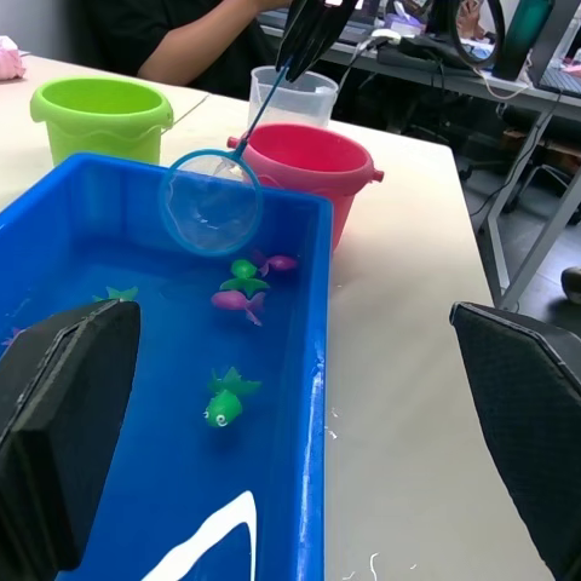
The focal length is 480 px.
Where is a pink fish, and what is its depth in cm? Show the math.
Pixel: (226, 299)
Edge pixels: (211, 303), (261, 309)
Apparent size = sqrt((261 - 211)^2 + (309 - 303)^2) = 50 px
True size: about 3.6 cm
Distance from the camera = focal length * true size / apparent size = 480 * 3.6 / 50 = 34.6 cm
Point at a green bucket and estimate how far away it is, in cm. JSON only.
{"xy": [127, 127], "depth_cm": 40.2}
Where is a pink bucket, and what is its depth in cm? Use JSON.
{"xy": [301, 157], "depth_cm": 46.4}
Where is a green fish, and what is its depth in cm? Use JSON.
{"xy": [224, 408], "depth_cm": 24.7}
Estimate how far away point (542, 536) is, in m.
0.071
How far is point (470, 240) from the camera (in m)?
0.534
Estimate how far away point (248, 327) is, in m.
0.323
